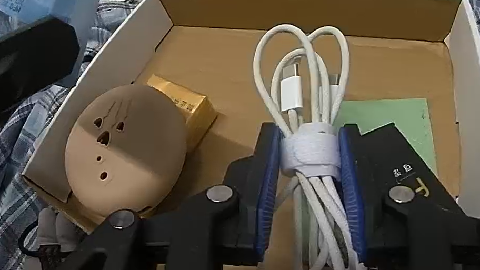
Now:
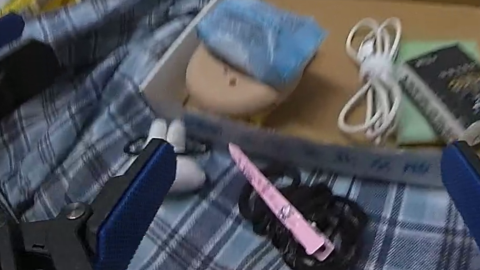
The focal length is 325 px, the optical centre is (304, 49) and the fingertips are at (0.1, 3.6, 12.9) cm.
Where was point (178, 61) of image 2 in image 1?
[63, 130]
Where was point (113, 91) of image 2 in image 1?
[21, 154]
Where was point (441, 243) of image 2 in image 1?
out of view
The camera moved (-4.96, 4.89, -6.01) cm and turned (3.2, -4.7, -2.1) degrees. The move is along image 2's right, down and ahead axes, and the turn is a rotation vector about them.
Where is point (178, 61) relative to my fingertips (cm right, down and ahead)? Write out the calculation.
In image 1: (63, 130)
Lens distortion: too large to triangulate
Estimated depth ≈ 23.0 cm
Right of the camera ≈ -9.5 cm
Down from the camera ≈ 0.9 cm
Offset = (right, down, depth) − fingertips = (-9.5, 0.9, 23.0) − (0.1, 3.6, 12.9) = (-9.6, -2.7, 10.1) cm
If I closed now, would that point be between the fingertips? no
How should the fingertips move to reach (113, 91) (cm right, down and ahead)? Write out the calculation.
In image 1: (21, 154)
Lens distortion: too large to triangulate
Estimated depth ≈ 25.2 cm
Right of the camera ≈ -17.1 cm
Down from the camera ≈ 3.8 cm
Offset = (right, down, depth) − fingertips = (-17.1, 3.8, 25.2) − (0.1, 3.6, 12.9) = (-17.2, 0.2, 12.3) cm
If I closed now, would that point be between the fingertips? no
